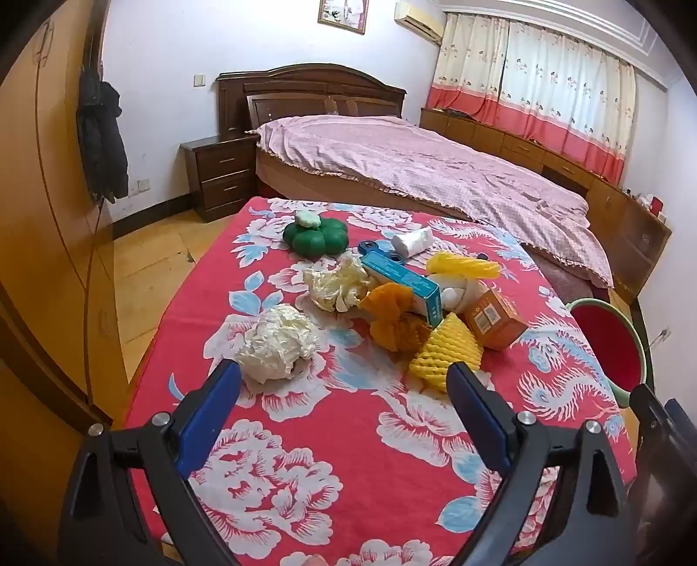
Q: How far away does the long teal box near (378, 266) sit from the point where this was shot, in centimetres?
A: 25.7 cm.
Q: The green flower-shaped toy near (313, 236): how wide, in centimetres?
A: 9.2 cm.
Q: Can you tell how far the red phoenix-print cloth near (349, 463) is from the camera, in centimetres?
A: 16.9 cm.
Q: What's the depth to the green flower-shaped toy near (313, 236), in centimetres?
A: 35.2 cm.
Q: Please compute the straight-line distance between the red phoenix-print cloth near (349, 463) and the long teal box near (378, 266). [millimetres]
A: 177 mm.
